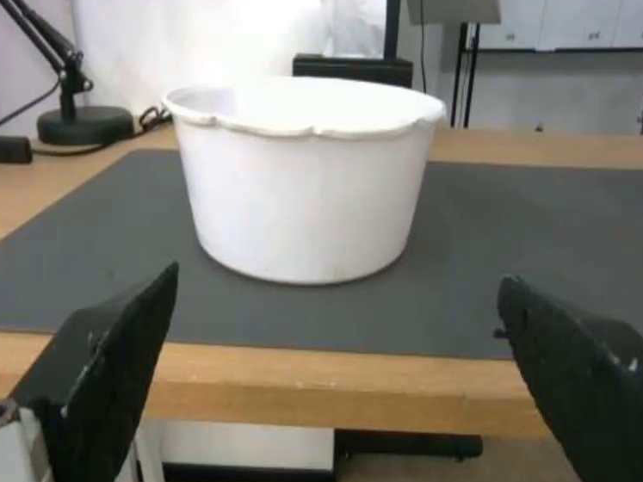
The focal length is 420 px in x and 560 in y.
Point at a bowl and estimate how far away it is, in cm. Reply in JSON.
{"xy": [305, 186], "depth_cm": 28.6}
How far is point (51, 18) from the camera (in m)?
0.755
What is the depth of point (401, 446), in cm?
127.7
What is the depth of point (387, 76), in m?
0.696
